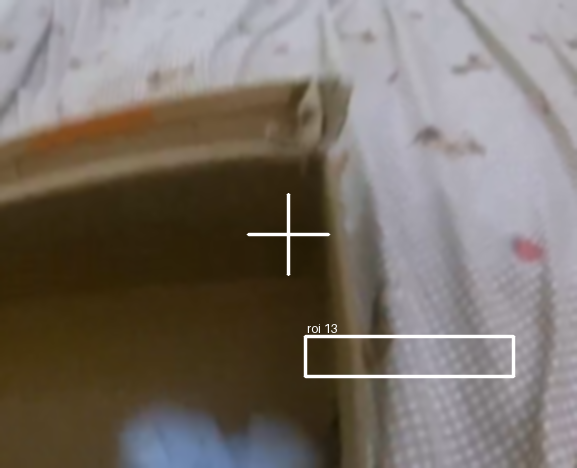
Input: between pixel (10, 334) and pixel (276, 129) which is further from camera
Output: Pixel (276, 129).
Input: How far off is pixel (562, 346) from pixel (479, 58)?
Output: 43.1 cm.
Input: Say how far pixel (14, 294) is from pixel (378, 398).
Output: 21.0 cm.
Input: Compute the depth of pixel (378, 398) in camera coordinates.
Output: 24.9 cm.
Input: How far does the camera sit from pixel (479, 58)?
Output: 56.1 cm.
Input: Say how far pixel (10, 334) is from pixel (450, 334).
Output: 25.6 cm.
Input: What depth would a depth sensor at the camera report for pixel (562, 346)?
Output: 24.4 cm.
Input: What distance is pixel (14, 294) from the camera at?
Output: 24.5 cm.
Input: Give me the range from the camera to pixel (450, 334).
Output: 27.1 cm.
